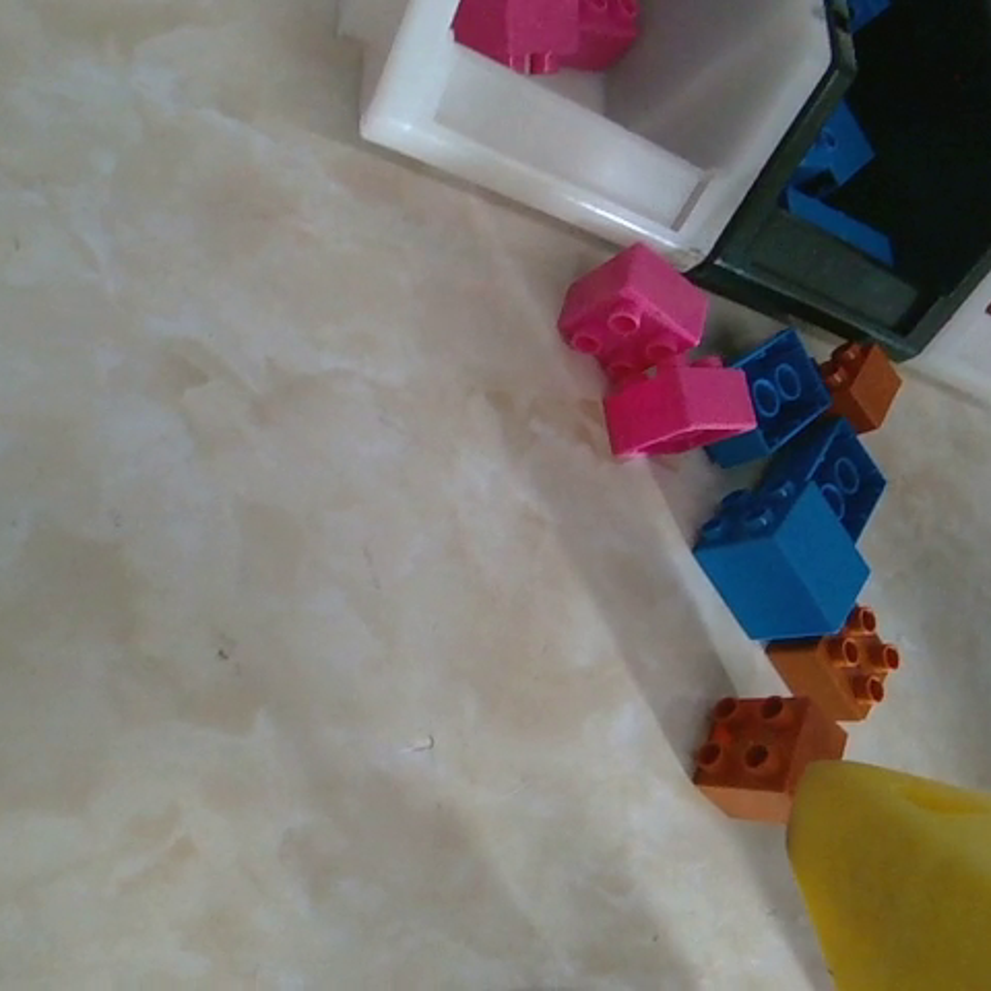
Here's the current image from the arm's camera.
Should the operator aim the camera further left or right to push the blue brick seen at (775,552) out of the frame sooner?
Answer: left
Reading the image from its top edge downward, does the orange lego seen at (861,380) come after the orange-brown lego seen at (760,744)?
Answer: no
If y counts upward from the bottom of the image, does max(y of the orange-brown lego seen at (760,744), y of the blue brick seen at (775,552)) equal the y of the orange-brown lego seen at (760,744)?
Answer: no
